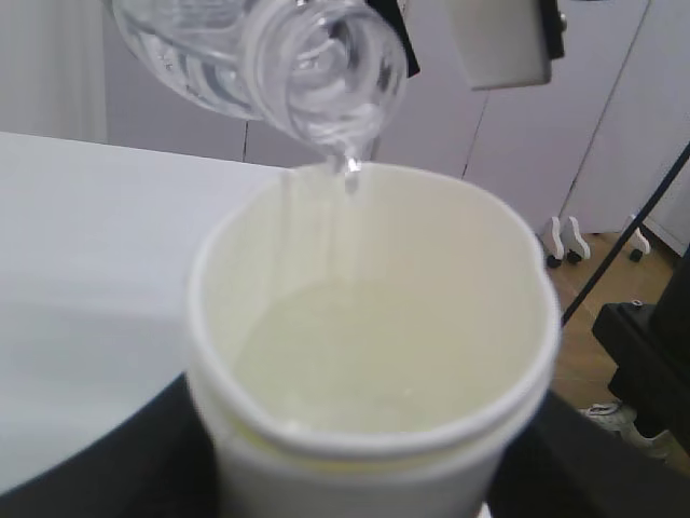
(1) Of the surface at (x=14, y=37) and the surface at (x=555, y=221), which has the smaller depth?
Solution: The surface at (x=14, y=37).
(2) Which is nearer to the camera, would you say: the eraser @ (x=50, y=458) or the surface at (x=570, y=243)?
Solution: No eraser in this image.
(3) Which lies at the greater depth: the surface at (x=618, y=180) or the cup @ (x=372, y=346)?
Solution: The surface at (x=618, y=180).
(4) Find the distance between the surface at (x=19, y=144) and the camera. Answer in meters. No need to be exact.
Solution: Around 0.4 metres.
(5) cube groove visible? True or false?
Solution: False.
